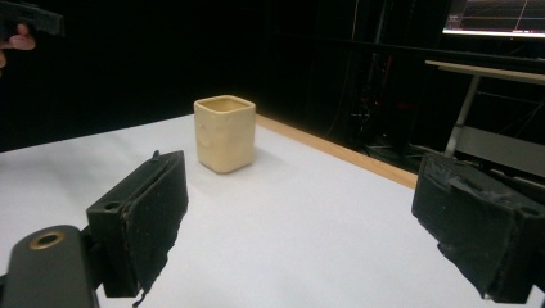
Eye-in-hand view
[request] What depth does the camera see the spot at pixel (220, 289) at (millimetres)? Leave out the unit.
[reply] 268
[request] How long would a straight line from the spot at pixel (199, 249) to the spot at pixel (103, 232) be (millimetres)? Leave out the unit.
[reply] 267
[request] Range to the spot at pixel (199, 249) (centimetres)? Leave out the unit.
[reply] 31.3
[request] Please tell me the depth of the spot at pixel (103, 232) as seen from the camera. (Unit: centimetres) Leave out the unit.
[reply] 6.4
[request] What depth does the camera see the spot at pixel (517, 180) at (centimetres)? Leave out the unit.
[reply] 167.3
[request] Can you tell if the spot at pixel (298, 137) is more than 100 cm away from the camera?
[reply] No.
